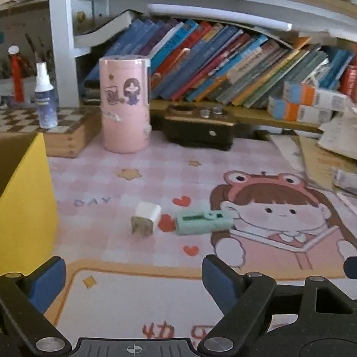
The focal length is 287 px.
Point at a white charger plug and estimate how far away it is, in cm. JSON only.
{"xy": [146, 219], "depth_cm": 31.0}
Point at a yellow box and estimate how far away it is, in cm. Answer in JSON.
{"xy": [19, 203], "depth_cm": 20.8}
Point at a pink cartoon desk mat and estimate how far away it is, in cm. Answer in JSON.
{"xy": [280, 234], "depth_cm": 31.4}
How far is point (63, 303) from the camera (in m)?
0.245
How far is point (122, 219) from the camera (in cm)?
34.7
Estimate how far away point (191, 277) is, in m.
0.270
